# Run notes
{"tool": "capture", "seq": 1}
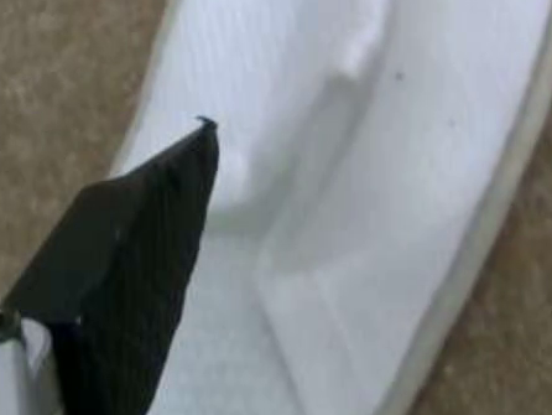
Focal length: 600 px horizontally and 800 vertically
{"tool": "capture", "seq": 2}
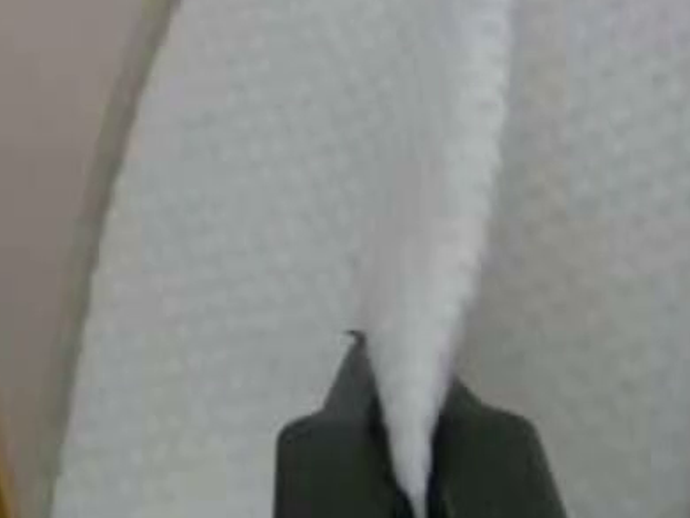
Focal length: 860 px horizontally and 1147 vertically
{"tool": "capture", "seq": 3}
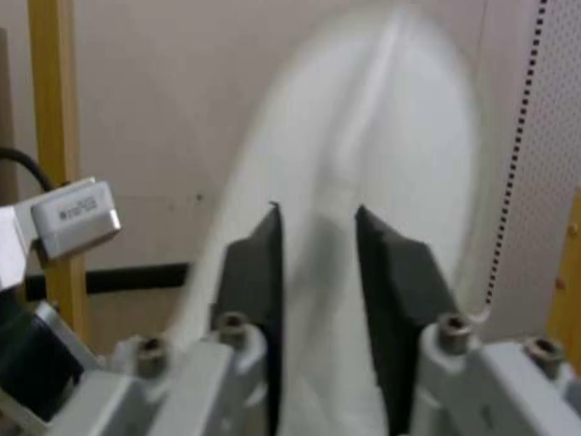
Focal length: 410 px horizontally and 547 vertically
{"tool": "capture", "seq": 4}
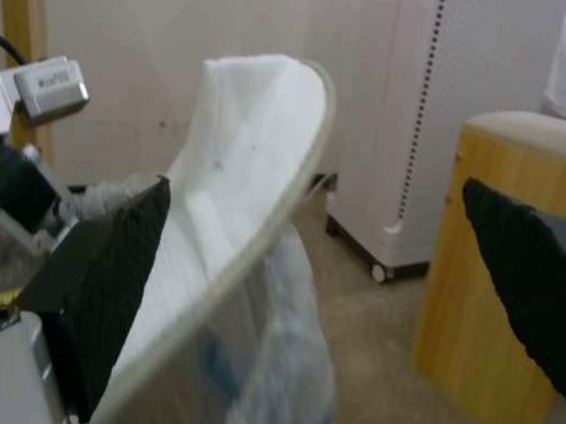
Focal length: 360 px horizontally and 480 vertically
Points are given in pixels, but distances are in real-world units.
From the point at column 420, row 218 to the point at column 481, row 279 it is 13.5 inches.
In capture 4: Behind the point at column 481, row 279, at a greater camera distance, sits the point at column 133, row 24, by 16.4 inches.
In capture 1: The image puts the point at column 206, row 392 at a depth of 6.2 inches.
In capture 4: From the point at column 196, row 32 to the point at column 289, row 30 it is 12.9 inches.
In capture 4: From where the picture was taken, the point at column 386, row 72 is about 36.5 inches away.
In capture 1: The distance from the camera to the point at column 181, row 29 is 7.0 inches.
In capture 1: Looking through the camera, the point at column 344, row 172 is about 5.9 inches away.
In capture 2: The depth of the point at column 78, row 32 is 40.8 inches.
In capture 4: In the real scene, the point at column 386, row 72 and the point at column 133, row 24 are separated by 29.0 inches, point to point.
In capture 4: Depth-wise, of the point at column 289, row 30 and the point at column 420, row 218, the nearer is the point at column 420, row 218.
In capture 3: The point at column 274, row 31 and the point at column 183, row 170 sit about 15.1 inches from each other.
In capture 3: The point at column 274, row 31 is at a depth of 45.6 inches.
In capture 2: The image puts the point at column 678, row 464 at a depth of 5.5 inches.
